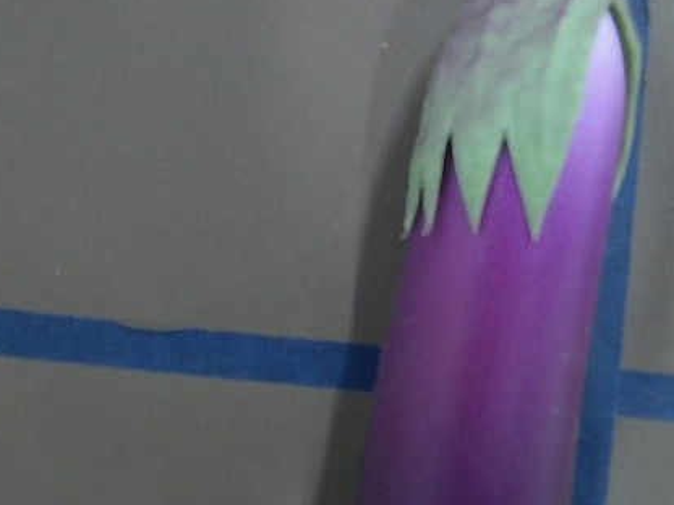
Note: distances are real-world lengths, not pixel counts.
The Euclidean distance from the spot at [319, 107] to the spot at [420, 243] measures 0.046 m.
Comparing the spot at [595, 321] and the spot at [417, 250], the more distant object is the spot at [595, 321].
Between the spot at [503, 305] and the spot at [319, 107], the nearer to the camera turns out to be the spot at [503, 305].
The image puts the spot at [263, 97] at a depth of 0.161 m.
